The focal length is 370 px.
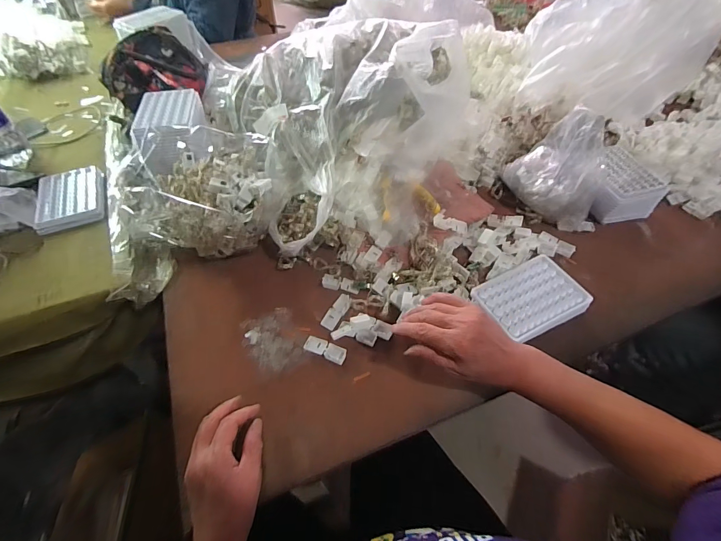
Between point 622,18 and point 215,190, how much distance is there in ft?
2.467

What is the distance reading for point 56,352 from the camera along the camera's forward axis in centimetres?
56.5

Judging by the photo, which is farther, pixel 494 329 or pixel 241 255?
pixel 241 255

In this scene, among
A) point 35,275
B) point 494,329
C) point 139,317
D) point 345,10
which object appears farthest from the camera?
point 345,10

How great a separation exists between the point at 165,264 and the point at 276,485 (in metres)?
0.384

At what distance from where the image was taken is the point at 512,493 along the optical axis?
102.7 cm

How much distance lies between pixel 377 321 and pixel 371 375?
0.240 ft

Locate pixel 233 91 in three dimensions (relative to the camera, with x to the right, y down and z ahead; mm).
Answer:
(-235, -331, 689)

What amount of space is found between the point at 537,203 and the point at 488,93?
0.393 metres

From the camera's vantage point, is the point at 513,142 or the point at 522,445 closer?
the point at 513,142

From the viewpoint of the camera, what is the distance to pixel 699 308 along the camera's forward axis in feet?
2.545

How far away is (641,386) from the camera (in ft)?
2.845

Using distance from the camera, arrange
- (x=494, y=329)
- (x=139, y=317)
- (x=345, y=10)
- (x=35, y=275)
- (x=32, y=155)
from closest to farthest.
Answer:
(x=494, y=329), (x=35, y=275), (x=139, y=317), (x=32, y=155), (x=345, y=10)

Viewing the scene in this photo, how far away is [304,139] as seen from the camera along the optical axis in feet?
1.988

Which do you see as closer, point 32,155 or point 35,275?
point 35,275

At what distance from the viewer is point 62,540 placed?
0.729m

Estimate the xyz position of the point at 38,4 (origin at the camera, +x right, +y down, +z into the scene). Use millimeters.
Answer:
(-823, -680, 952)

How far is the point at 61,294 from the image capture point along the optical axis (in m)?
0.501

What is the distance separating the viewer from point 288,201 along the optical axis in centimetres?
61.7

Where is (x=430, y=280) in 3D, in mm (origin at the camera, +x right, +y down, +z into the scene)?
(101, 15, 538)

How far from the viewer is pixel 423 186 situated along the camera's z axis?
595 millimetres

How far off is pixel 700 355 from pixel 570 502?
44.8cm

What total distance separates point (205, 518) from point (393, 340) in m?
0.279
